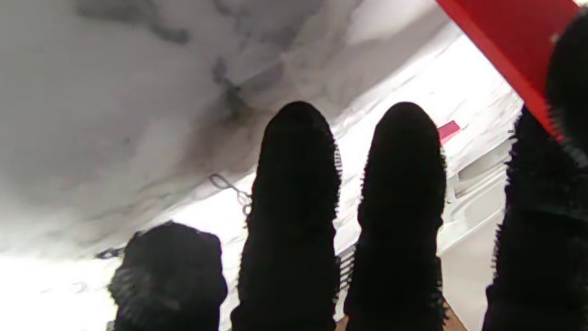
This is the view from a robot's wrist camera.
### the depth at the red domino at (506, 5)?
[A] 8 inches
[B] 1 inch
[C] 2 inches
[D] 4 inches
D

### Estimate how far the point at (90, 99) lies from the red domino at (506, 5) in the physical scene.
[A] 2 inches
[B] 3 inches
B

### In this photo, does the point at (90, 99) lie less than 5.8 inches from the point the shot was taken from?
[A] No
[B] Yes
B

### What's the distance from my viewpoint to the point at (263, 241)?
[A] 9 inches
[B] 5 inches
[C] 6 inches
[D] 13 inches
B

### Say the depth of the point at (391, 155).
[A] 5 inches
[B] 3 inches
A

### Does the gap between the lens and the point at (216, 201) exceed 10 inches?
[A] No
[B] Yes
A

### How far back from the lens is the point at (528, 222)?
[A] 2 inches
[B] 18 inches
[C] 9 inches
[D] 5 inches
D

